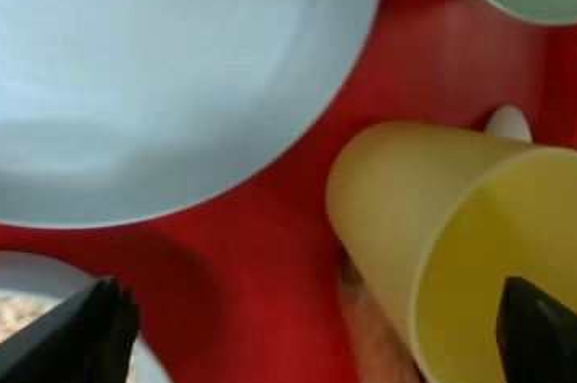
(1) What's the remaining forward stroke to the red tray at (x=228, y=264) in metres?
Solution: 0.090 meters.
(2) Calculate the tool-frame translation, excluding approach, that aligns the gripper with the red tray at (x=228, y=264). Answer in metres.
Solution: Left by 0.034 meters / down by 0.071 meters.
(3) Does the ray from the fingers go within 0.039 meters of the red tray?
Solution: No.
